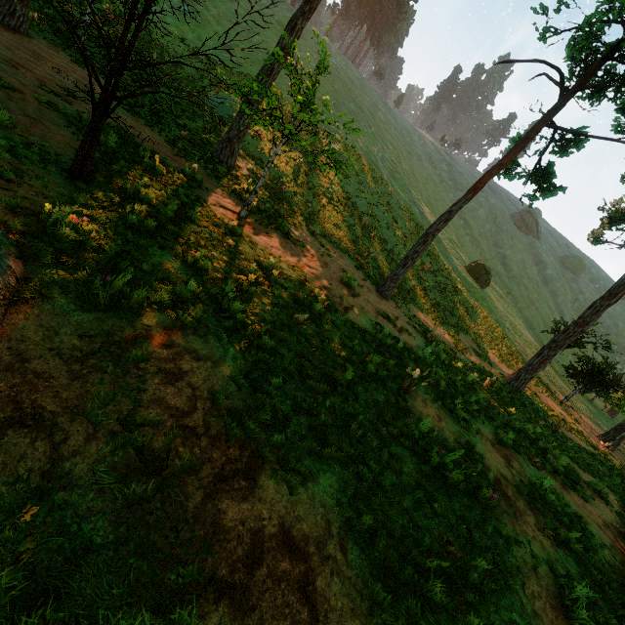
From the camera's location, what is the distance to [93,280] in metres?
4.22

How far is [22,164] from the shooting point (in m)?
5.15

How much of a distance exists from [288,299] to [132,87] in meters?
14.8

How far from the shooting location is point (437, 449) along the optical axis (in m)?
6.07

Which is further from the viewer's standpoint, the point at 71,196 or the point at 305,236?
the point at 305,236

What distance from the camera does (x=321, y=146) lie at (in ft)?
96.9

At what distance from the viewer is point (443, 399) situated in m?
8.41

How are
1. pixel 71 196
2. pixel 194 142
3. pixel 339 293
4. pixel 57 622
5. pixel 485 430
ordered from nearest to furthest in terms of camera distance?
1. pixel 57 622
2. pixel 71 196
3. pixel 485 430
4. pixel 339 293
5. pixel 194 142

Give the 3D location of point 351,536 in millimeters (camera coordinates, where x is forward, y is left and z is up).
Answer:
(3707, -458, -2659)

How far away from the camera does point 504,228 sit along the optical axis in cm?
7694

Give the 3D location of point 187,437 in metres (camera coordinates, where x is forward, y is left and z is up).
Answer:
(3.41, 1.37, -1.37)

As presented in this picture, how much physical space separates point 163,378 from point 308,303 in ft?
14.4

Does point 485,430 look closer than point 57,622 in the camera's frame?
No

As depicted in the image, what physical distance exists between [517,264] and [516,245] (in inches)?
340

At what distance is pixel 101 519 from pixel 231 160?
48.7 ft

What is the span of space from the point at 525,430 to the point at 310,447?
30.3 feet

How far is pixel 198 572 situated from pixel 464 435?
6.77m

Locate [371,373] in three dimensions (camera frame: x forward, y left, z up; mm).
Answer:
(7023, -1328, -1372)

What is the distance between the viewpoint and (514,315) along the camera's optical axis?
52.0m

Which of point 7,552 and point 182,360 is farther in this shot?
point 182,360

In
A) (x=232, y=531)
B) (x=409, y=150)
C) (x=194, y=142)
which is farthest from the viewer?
(x=409, y=150)

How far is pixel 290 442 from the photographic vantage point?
13.9ft

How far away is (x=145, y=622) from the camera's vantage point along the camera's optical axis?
2.30 m
